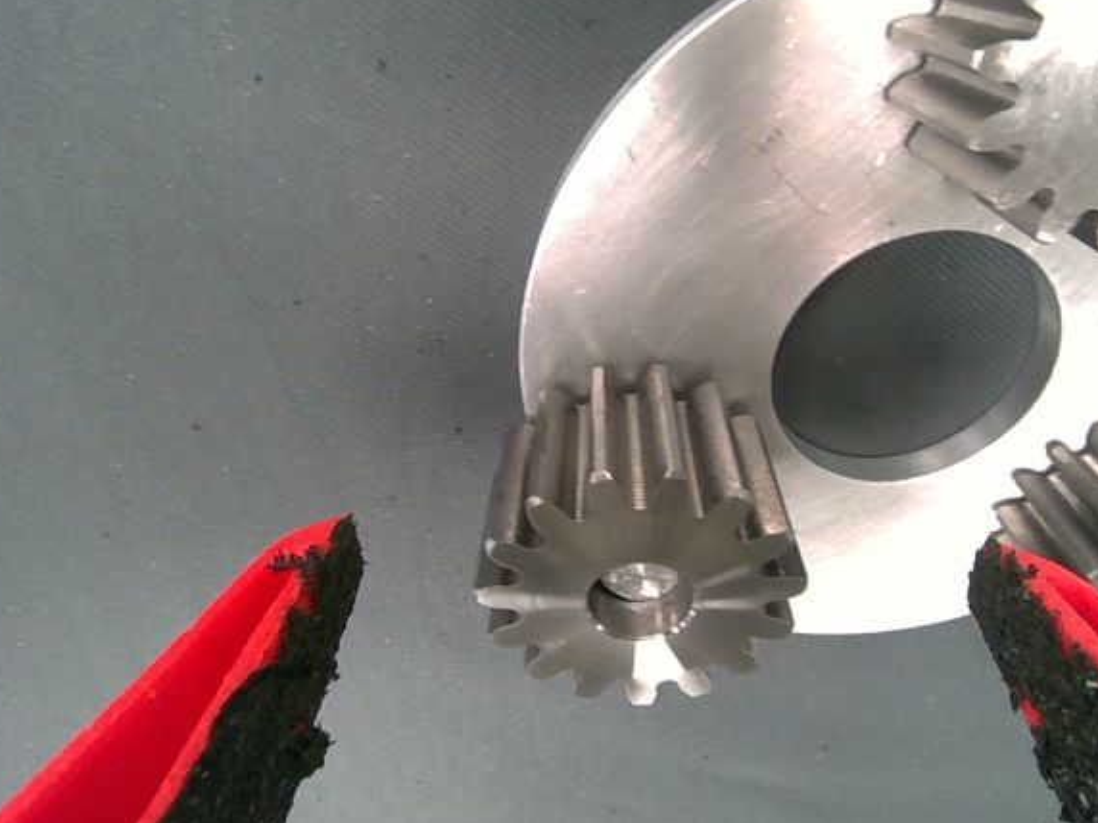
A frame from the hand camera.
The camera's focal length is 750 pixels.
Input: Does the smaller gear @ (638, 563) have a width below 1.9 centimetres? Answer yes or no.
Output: No
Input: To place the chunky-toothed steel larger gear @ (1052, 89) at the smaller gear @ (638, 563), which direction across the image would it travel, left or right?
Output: left
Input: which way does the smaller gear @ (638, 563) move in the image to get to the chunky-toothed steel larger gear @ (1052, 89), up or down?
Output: up
